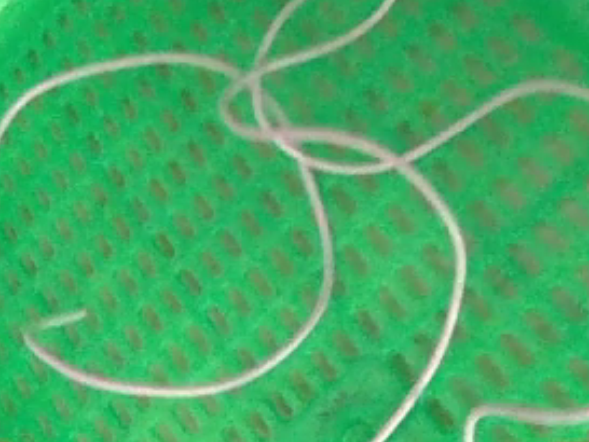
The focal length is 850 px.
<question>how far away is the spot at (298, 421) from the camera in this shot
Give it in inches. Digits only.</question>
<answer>7.1</answer>
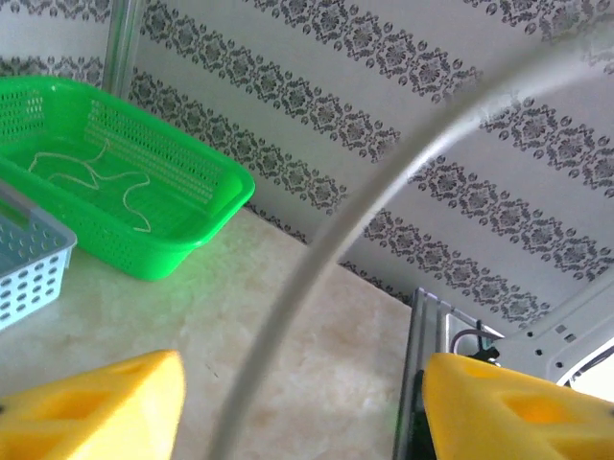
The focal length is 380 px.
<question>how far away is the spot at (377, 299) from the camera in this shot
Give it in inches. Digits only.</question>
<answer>25.5</answer>
